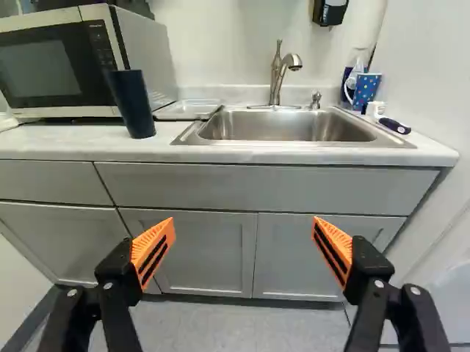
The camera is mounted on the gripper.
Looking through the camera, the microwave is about 506 millimeters away.
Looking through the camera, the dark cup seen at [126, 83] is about 428 millimeters away.
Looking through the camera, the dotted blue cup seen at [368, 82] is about 710 millimeters away.
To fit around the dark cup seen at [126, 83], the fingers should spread 78 millimeters.
